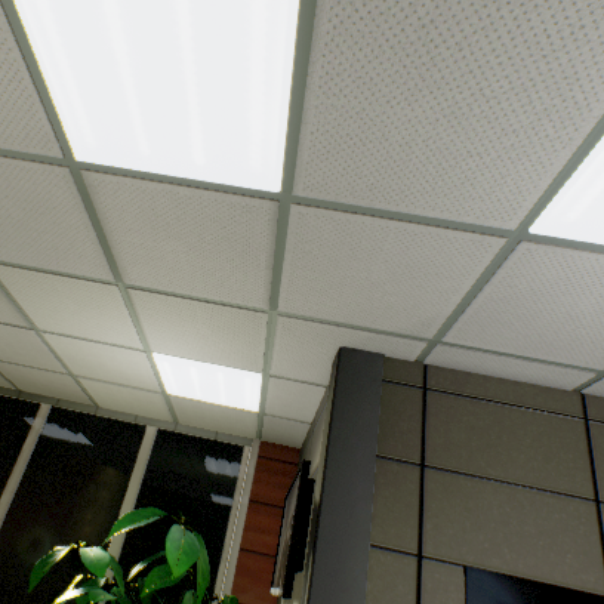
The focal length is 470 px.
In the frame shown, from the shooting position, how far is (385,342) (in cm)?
310

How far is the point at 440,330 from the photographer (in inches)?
115

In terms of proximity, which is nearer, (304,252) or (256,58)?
(256,58)

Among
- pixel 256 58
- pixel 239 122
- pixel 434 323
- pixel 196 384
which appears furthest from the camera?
pixel 196 384

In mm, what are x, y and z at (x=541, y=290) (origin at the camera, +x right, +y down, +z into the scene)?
(1136, -45, 2451)

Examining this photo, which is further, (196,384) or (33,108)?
(196,384)

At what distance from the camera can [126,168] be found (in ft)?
6.89

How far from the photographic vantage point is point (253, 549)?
193 inches

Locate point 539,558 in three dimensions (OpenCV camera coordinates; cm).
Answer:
(129, 142, 270)

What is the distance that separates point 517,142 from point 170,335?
101 inches

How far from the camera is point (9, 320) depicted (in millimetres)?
3711

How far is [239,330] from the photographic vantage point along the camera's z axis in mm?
3258

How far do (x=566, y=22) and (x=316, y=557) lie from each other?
2.49 m

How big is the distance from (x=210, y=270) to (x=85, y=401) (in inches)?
145

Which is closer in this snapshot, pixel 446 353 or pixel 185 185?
pixel 185 185

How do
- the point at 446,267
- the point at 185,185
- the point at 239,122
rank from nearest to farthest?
the point at 239,122 → the point at 185,185 → the point at 446,267

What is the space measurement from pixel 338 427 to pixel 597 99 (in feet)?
6.65

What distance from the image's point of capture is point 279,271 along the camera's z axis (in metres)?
2.63

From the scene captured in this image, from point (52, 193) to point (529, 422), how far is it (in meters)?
3.09

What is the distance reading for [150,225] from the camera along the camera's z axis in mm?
2423

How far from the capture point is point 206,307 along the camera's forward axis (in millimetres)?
3048

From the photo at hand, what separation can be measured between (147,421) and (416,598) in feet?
12.6

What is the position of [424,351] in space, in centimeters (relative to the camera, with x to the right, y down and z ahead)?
(77, 33, 315)
